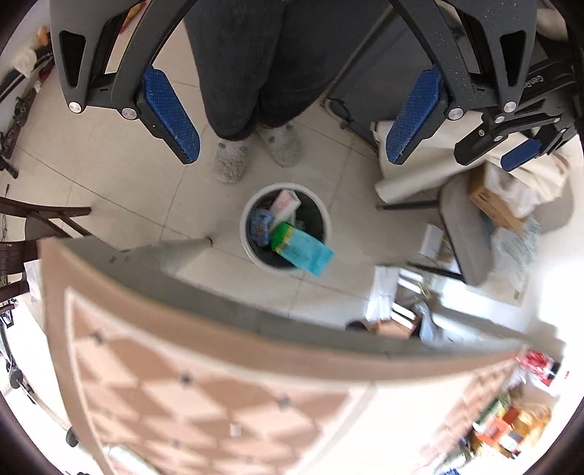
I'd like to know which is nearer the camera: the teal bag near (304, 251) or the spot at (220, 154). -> Of the two, the teal bag near (304, 251) and the spot at (220, 154), the one nearest the camera is the teal bag near (304, 251).
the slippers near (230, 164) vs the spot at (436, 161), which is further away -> Given the slippers near (230, 164) and the spot at (436, 161), the farther one from the lens is the slippers near (230, 164).
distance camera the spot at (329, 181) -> From the viewpoint of this photo, the spot at (329, 181) is 0.929 m away.
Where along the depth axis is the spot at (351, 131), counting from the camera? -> Relative to the camera, the spot at (351, 131) sits at a depth of 0.924 m.
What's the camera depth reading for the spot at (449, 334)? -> The scene depth at the spot at (449, 334) is 0.790 m.
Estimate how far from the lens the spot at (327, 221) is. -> Seen from the camera, the spot at (327, 221) lies at a depth of 0.652 m.
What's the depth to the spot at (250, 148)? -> Relative to the camera, the spot at (250, 148) sits at a depth of 0.855 m.
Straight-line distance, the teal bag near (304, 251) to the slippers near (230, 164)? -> Going straight from the teal bag near (304, 251) to the slippers near (230, 164) covers 0.427 m.
